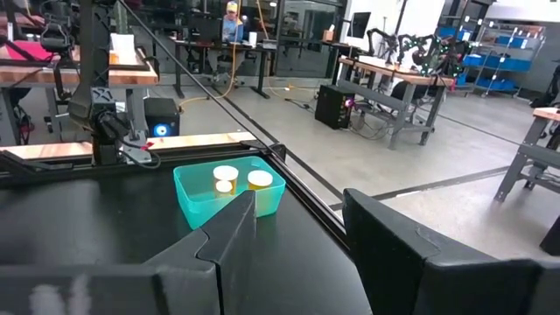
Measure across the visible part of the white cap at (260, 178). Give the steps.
Real size: about 4.5 cm
Endpoints: (249, 175), (272, 181)
Apparent size = sqrt((272 - 249)^2 + (181 - 175)^2) = 24 px
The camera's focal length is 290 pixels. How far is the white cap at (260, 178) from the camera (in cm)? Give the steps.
Distance from the camera = focal length * real size / apparent size = 290 * 4.5 / 24 = 54.4 cm
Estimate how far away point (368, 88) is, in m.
3.496
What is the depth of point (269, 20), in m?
4.392
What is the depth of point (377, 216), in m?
0.083
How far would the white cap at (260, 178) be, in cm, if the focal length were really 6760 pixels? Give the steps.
Distance from the camera = focal length * real size / apparent size = 6760 * 4.5 / 24 = 1267.5 cm
